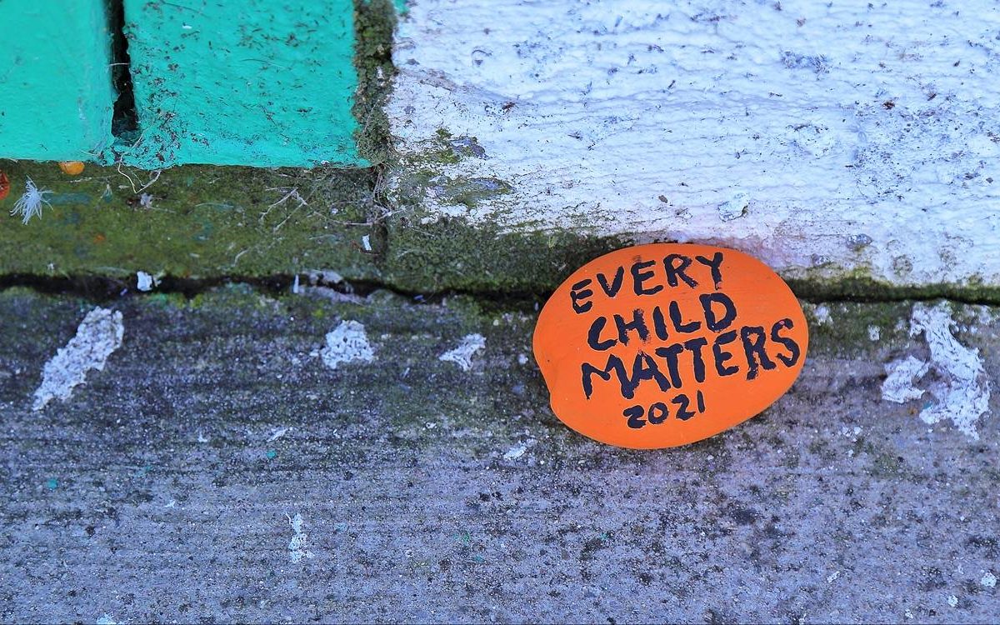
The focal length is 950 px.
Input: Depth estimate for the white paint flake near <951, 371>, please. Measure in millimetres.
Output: 272mm
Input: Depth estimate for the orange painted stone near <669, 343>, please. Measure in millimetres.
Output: 248mm
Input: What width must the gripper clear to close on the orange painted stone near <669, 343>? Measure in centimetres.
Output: 7.1cm
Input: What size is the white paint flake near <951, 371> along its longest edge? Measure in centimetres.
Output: 4.0cm
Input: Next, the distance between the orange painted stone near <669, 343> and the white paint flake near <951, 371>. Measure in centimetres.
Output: 8.9cm
